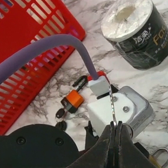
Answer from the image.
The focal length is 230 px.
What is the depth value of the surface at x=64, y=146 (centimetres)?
about 17.6 centimetres
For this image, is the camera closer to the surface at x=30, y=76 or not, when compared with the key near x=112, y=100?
nope
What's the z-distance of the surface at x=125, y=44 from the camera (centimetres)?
about 39.0 centimetres
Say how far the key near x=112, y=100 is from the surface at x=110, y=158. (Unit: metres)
about 0.131 metres
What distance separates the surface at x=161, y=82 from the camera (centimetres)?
about 40.5 centimetres
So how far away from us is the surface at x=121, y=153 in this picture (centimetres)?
about 9.3 centimetres
